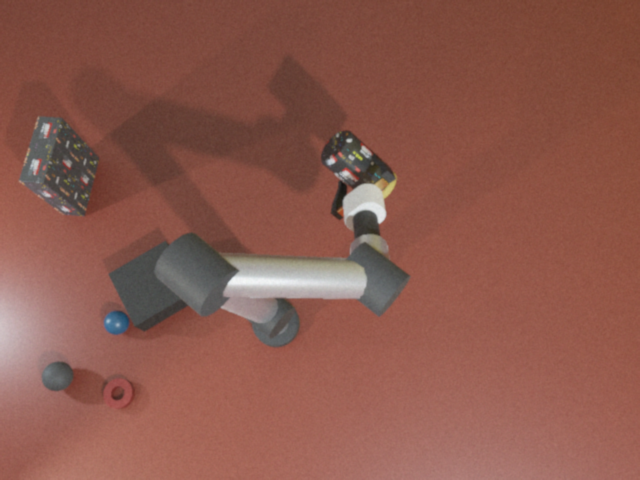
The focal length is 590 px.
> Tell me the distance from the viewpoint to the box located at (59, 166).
137 centimeters.
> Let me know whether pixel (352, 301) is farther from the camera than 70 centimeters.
Yes.
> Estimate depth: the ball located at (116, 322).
136 centimeters.
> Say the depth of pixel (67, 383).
133 centimeters.
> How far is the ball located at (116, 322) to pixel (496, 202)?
94 centimeters.
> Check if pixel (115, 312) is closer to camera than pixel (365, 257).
No.
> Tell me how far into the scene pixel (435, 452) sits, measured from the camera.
127 centimeters.
